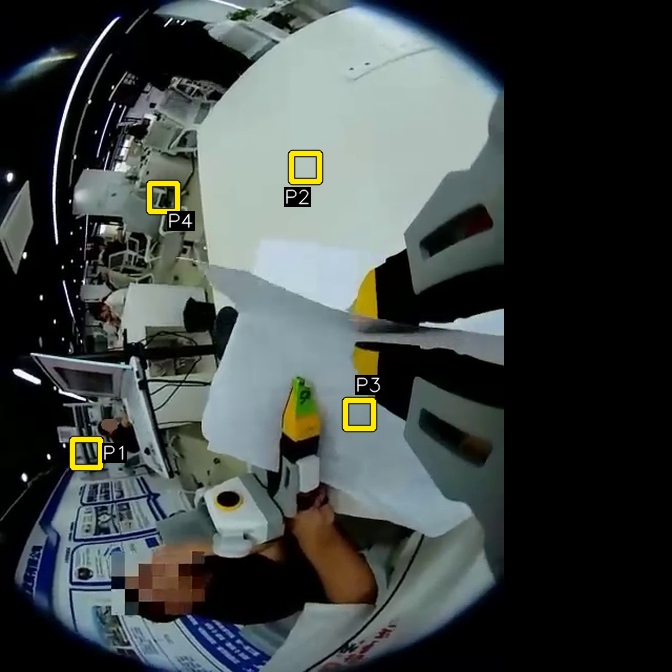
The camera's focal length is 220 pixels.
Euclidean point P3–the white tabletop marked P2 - 310 mm
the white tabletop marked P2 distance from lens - 232 mm
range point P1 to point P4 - 4811 mm
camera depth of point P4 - 2502 mm
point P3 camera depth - 184 mm
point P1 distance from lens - 2992 mm
